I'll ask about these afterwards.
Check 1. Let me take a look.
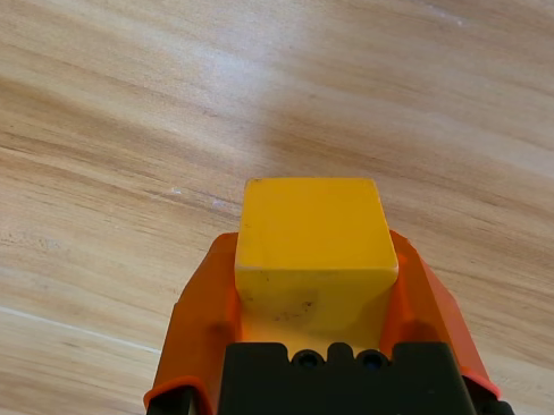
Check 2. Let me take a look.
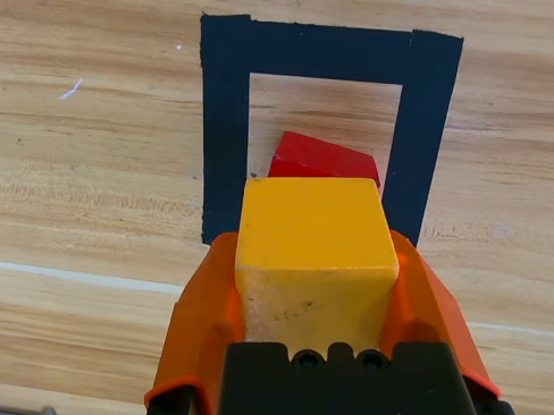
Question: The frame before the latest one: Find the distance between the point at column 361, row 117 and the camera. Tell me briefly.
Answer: 6.5 inches, roughly.

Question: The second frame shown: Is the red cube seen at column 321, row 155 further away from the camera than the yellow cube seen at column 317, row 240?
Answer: Yes.

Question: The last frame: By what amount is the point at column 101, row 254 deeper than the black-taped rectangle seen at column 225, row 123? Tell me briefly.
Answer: About 1.4 inches.

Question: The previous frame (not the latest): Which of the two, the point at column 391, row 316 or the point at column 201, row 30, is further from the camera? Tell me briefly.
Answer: It's the point at column 201, row 30.

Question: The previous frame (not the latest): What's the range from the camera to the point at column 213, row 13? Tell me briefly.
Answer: I'd say 6.1 inches.

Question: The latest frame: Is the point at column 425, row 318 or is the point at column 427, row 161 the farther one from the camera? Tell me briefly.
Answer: the point at column 427, row 161

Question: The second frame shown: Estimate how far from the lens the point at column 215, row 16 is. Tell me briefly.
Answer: It's 7.0 inches away.

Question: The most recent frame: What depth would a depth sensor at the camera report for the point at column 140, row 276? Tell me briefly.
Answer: Close to 9.2 inches.

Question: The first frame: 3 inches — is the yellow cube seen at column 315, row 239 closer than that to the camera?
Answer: No.

